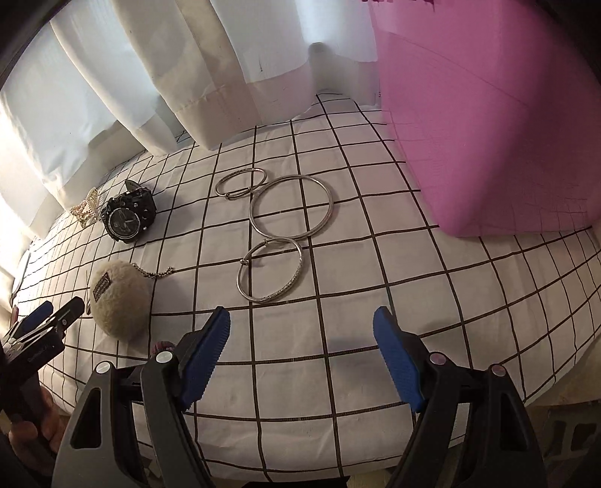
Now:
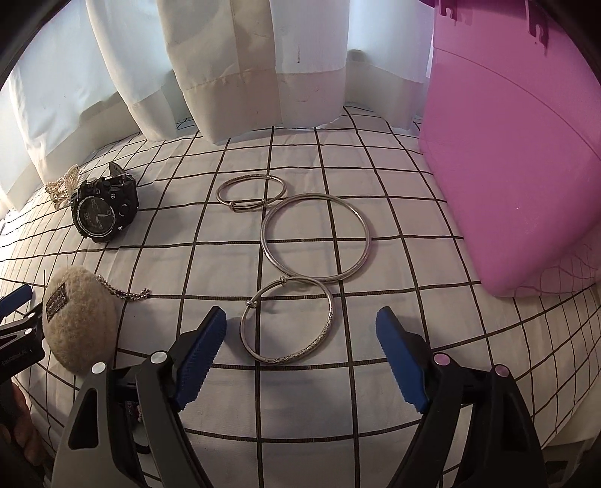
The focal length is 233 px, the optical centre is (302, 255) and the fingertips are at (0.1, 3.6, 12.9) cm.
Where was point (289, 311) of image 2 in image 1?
[271, 263]
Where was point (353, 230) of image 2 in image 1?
[320, 198]
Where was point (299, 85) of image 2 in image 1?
[267, 89]
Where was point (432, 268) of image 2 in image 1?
[389, 218]
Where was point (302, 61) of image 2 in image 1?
[265, 69]
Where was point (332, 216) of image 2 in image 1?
[303, 190]
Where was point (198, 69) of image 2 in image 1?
[182, 94]
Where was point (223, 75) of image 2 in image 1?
[203, 94]
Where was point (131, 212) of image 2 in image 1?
[151, 215]
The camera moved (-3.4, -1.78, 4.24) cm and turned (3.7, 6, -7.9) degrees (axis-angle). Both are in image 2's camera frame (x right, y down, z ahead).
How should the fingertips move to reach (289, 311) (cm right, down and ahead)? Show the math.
In image 1: (271, 263)
Lens distortion: small
Without the rotation = (271, 263) rotated by (-3.7, -6, 7.9) degrees = (244, 272)
Shift in x = 244 − 289 = -45 px
Pixels from centre = 244 − 302 = -58 px
Depth = (focal length × move right − pixels from centre × move ahead) / shift = (233 × (-3.4) − (-58) × 4.24) / (-45) = (-792.2 − (-245.92)) / (-45) = -546.28 / (-45) = 12.1 cm
Right of the camera = (x − centre x) × depth / focal length = (289 − 302) × 12.1 / 233 = -0.7 cm
Down from the camera = (y − centre y) × depth / focal length = (311 − 255) × 12.1 / 233 = 2.9 cm
Offset = (right, down, depth) − fingertips = (-0.7, 2.9, 12.1) − (0.1, 3.6, 12.9) = (-0.8, -0.7, -0.8) cm
Would the fingertips close on that exact spot? yes
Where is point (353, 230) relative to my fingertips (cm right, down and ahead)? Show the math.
In image 1: (320, 198)
Lens distortion: small
Without the rotation = (320, 198) rotated by (-3.7, -6, 7.9) degrees = (302, 215)
Shift in x = 302 − 353 = -51 px
Pixels from centre = 302 − 302 = 0 px
Depth = (focal length × move right − pixels from centre × move ahead) / shift = (233 × (-3.4) − 0 × 4.24) / (-51) = (-792.2 − 0) / (-51) = -792.2 / (-51) = 15.5 cm
Right of the camera = (x − centre x) × depth / focal length = (353 − 302) × 15.5 / 233 = 3.4 cm
Down from the camera = (y − centre y) × depth / focal length = (230 − 255) × 15.5 / 233 = -1.7 cm
Offset = (right, down, depth) − fingertips = (3.4, -1.7, 15.5) − (0.1, 3.6, 12.9) = (3.3, -5.3, 2.6) cm
Would the fingertips close on that exact spot? no
